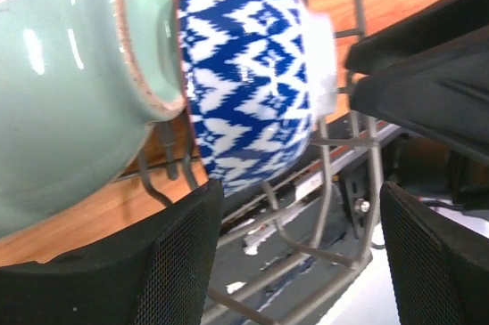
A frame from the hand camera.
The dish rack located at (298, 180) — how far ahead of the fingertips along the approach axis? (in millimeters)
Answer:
92 mm
